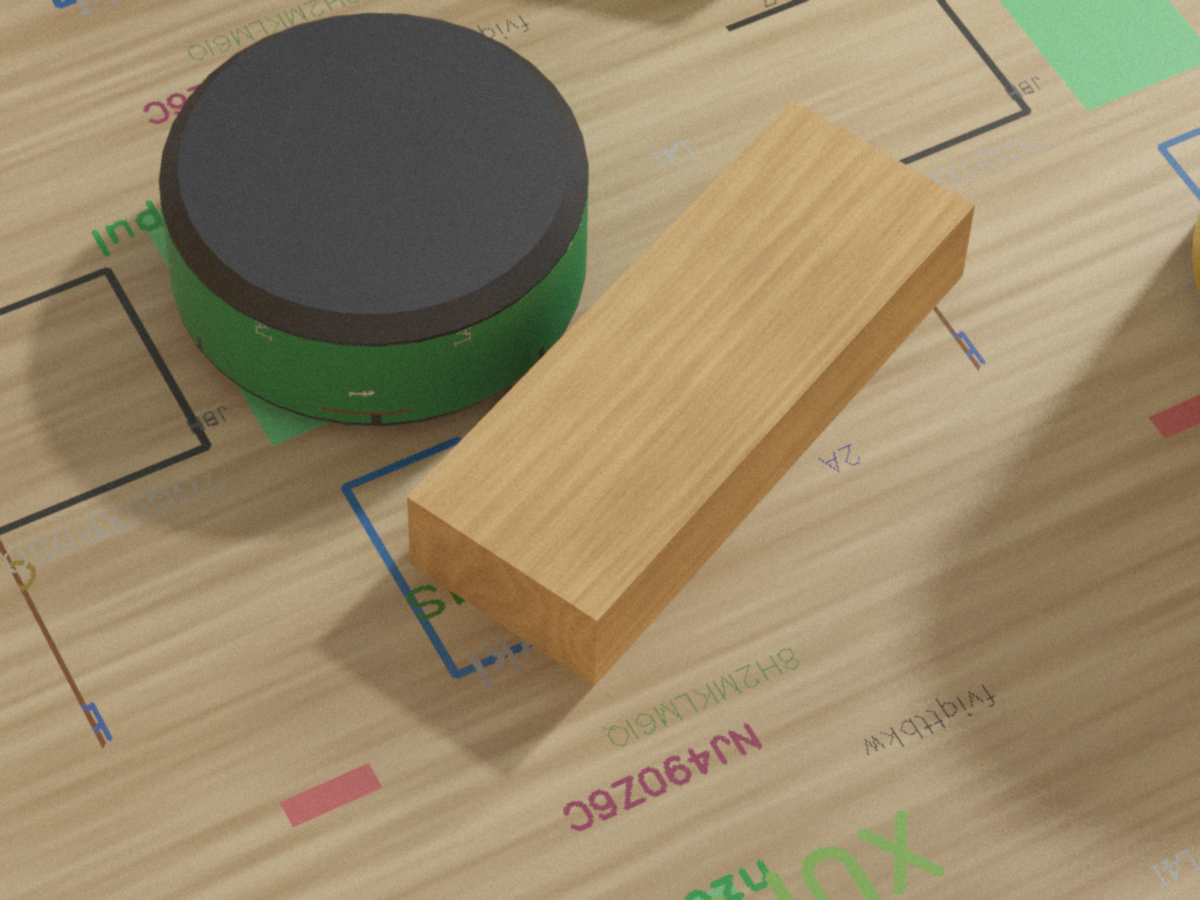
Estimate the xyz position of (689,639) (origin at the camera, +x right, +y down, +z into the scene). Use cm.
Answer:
(1.7, 3.6, 66.3)

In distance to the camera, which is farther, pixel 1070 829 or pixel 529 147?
pixel 529 147

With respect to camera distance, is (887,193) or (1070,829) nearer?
(1070,829)

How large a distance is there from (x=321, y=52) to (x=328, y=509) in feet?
0.309

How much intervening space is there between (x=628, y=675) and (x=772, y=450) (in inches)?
2.07

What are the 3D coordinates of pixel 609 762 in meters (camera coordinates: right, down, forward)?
(0.002, 0.058, 0.647)

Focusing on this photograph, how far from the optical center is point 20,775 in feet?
2.109

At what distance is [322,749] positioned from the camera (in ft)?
2.123

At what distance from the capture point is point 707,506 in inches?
25.82

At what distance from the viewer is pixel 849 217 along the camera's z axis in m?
0.694

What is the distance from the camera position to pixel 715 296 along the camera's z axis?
0.682 metres

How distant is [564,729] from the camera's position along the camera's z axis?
2.135 ft

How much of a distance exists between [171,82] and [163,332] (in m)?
0.067

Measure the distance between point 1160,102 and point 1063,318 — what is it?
64 mm

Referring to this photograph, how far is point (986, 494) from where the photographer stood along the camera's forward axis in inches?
26.91

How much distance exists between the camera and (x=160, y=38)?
748 mm
